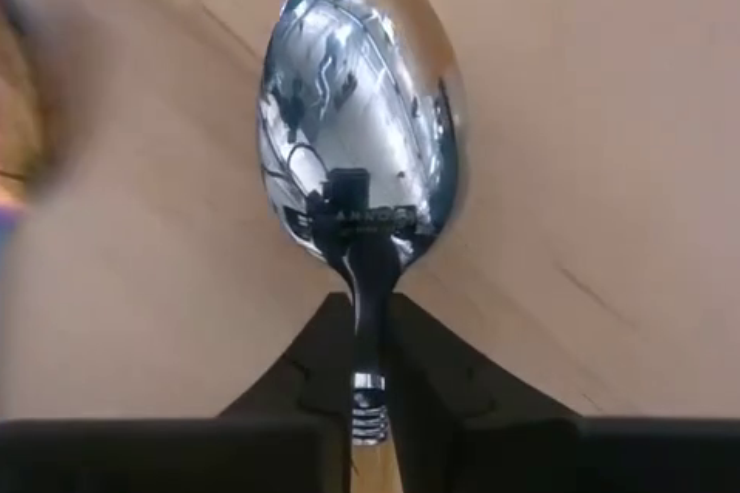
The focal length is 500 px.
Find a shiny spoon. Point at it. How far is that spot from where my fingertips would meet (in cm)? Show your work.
Where the fingertips would meet: pixel (373, 313), depth ≈ 10.9 cm
Shiny spoon: pixel (360, 118), depth ≈ 9.8 cm
Forward = object depth − fingertip depth = 9.8 − 10.9 = -1.1 cm
Right of the fingertips ≈ -0.4 cm
Down from the fingertips ≈ -4.0 cm
Straight-line distance = √(forward² + right² + down²) = √((-1.1)² + (-0.4)² + (-4.0)²) = 4.2 cm
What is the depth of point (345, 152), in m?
0.10
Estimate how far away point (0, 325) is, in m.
0.14
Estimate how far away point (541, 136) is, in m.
0.12
